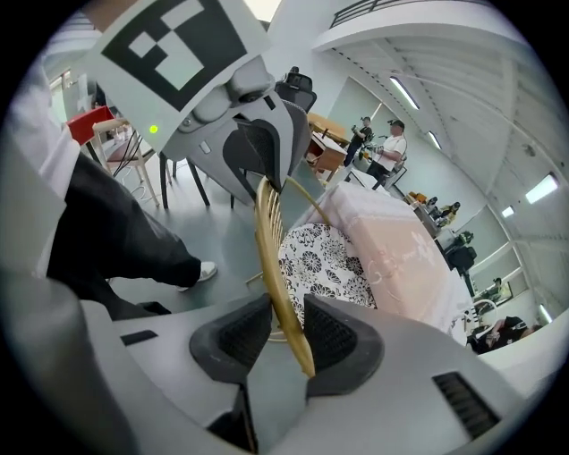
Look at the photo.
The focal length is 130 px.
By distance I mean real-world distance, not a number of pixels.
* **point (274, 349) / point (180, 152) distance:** 87.0 cm
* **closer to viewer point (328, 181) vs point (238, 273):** point (238, 273)
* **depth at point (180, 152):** 8.0 cm
